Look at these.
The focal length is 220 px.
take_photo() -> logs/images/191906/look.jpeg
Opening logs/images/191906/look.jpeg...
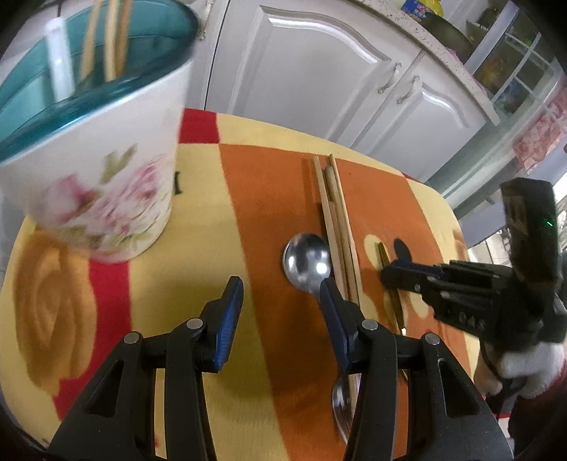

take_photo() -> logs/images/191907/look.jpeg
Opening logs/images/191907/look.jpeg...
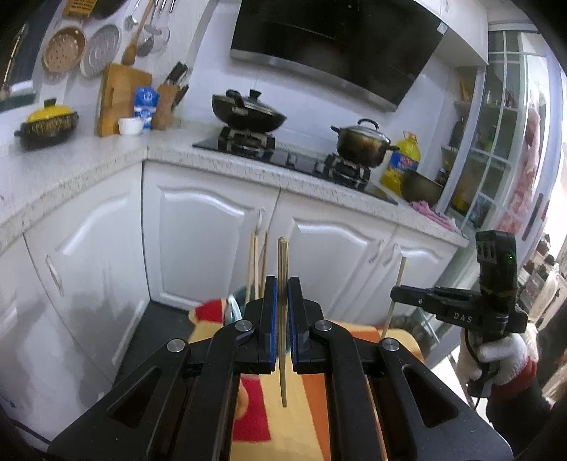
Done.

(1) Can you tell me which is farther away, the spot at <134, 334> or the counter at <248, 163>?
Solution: the spot at <134, 334>
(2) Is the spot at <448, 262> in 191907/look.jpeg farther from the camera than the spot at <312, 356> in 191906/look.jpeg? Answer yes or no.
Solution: yes
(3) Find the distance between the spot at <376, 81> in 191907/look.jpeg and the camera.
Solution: 80.0 centimeters
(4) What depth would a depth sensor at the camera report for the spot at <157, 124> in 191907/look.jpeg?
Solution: 76.2 centimeters
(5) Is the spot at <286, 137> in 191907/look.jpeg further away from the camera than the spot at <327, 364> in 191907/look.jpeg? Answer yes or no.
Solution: yes
